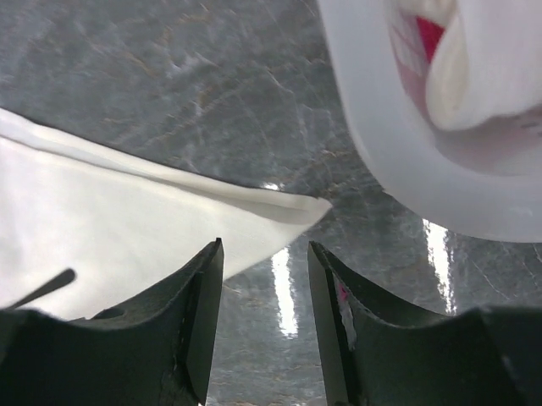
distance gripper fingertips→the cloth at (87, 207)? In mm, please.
Distance is 176 mm.

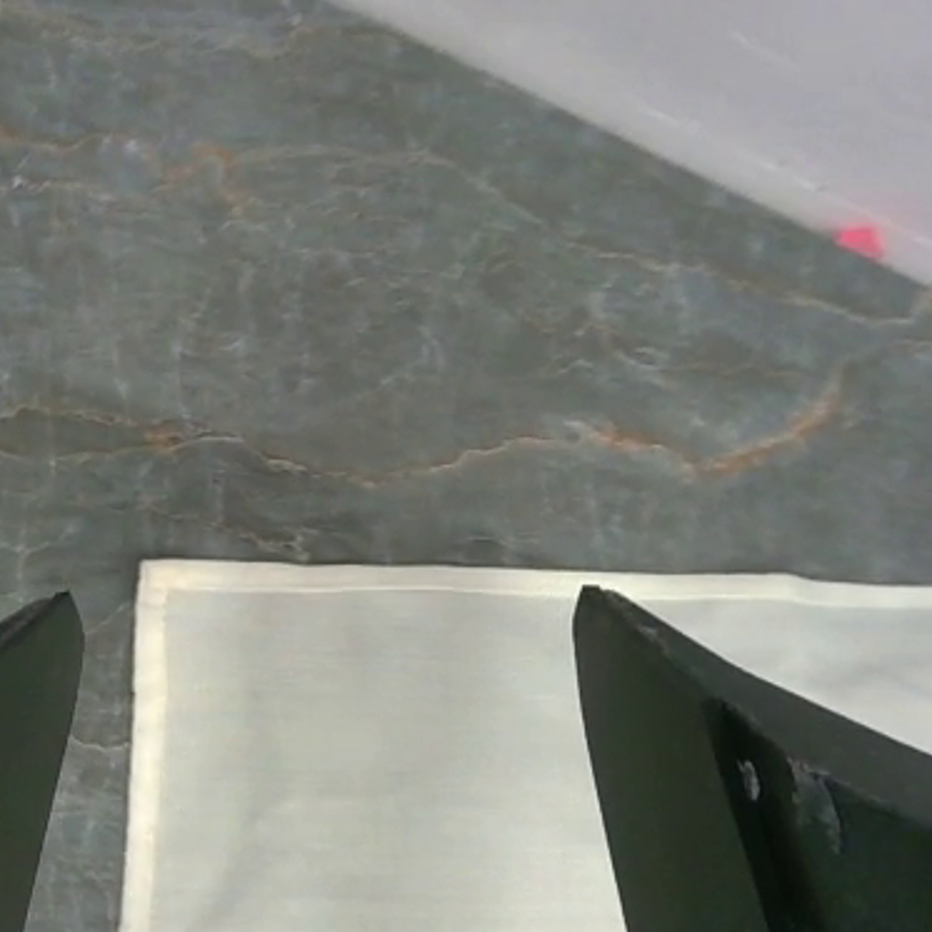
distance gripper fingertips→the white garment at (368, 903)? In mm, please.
Distance is 209 mm.

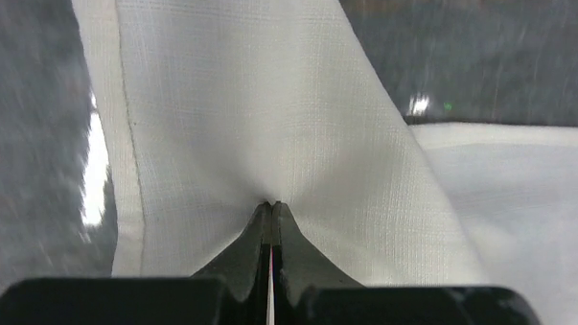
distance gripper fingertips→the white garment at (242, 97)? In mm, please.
Distance is 47 mm.

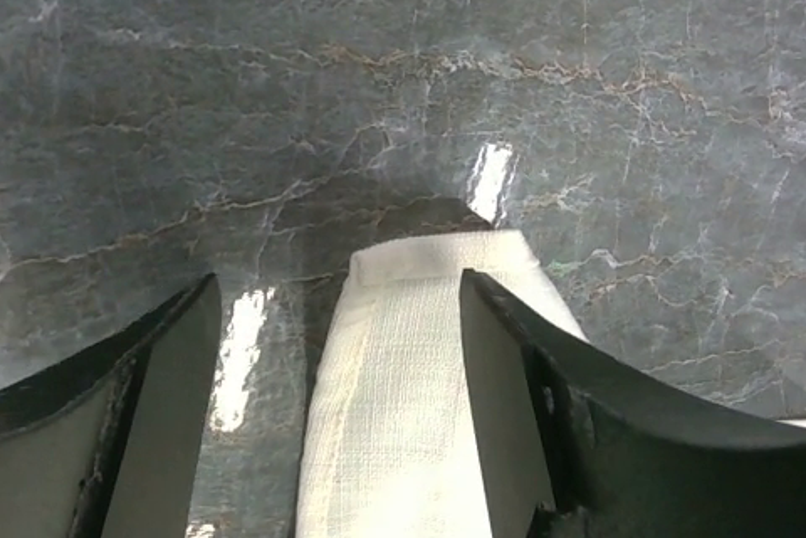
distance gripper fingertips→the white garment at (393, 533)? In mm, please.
Distance is 95 mm.

